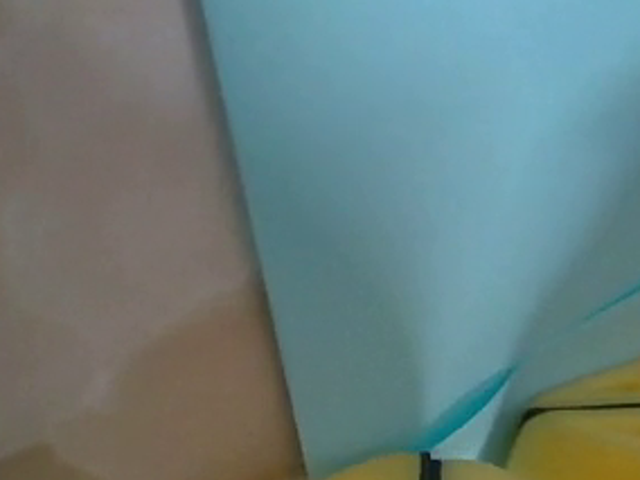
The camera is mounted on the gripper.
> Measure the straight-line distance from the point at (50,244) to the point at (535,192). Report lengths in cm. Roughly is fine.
5
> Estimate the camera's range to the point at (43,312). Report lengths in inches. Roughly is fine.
3
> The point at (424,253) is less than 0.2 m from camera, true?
yes
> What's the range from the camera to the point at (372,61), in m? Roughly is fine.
0.08
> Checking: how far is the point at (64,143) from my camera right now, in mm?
67
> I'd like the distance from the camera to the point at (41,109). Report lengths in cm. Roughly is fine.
7
